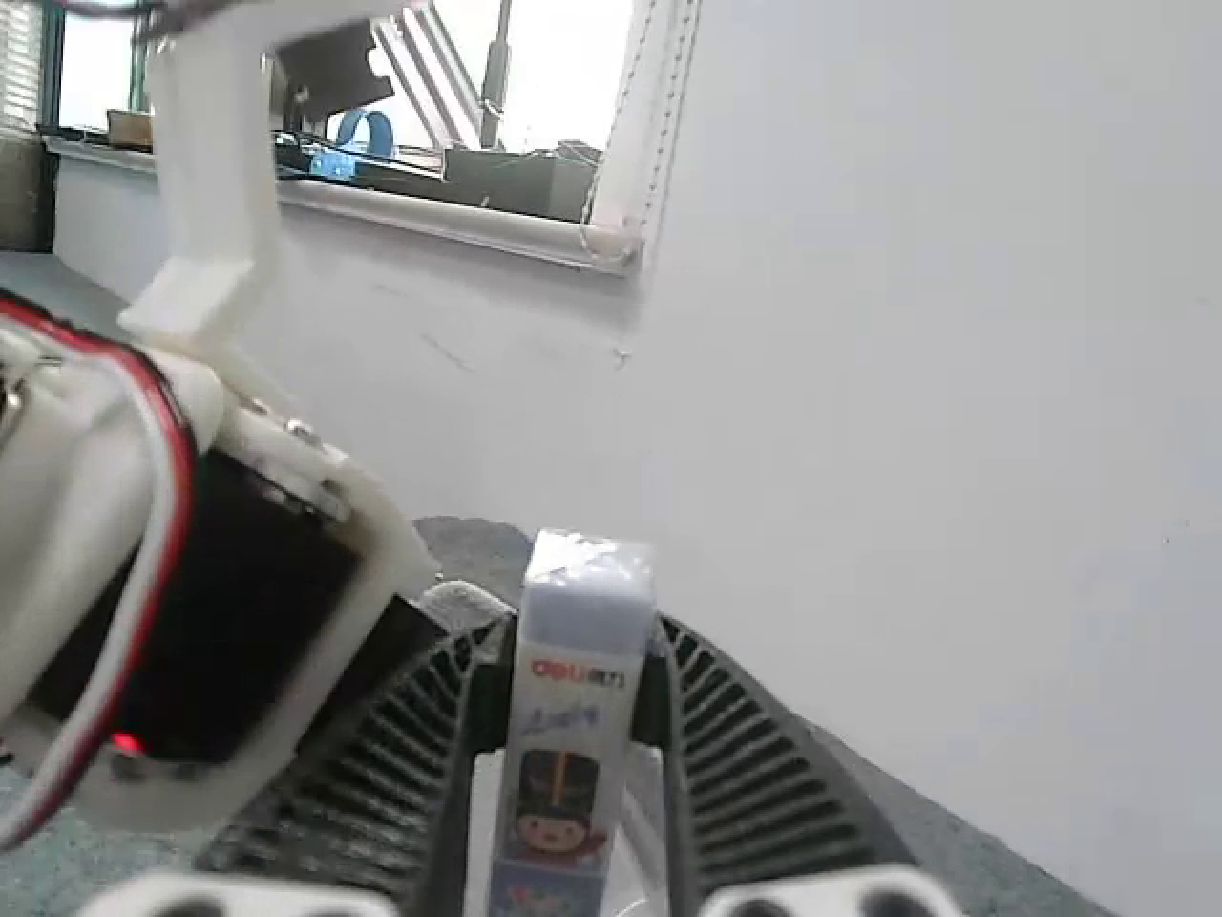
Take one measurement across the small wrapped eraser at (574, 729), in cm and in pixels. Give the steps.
Actual span ~ 1.7 cm
Edge pixels: (510, 721), (631, 736)
Span in pixels = sqrt((631 - 510)**2 + (736 - 721)**2) = 122 px
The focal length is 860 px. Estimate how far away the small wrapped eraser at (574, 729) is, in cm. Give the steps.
Depth = focal length * actual span / span in pixels = 860 * 1.7 / 122 = 12.0 cm
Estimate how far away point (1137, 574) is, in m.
0.43
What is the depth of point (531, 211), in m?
0.81
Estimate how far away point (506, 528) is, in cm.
80.8
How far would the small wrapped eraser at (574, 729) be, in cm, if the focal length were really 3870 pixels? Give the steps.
Depth = focal length * actual span / span in pixels = 3870 * 1.7 / 122 = 53.9 cm
